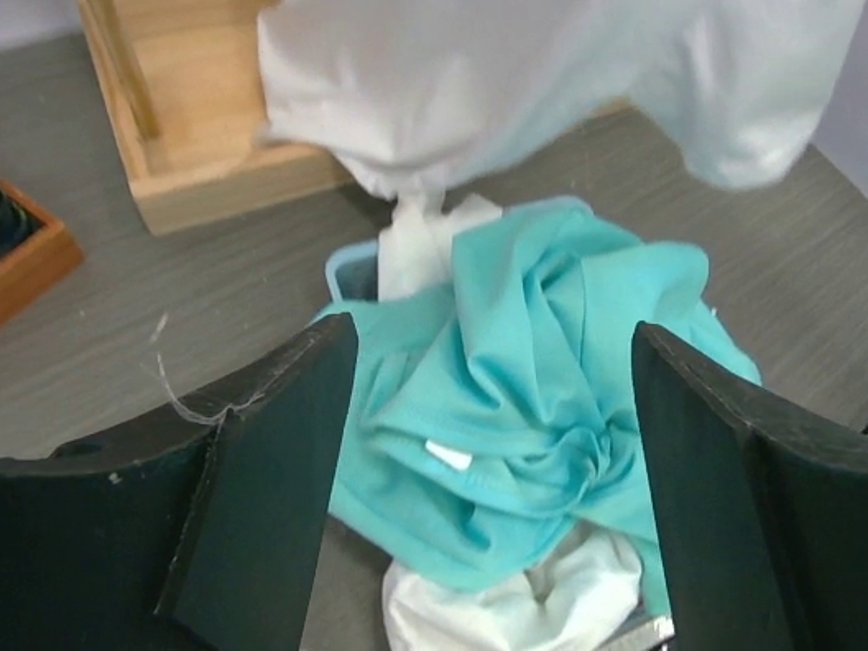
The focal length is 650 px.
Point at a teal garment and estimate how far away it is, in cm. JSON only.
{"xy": [503, 367], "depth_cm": 31.9}
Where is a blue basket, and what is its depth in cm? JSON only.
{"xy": [354, 263], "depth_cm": 44.7}
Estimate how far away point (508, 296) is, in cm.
32.5
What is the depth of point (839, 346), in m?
0.591
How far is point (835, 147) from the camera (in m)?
0.765
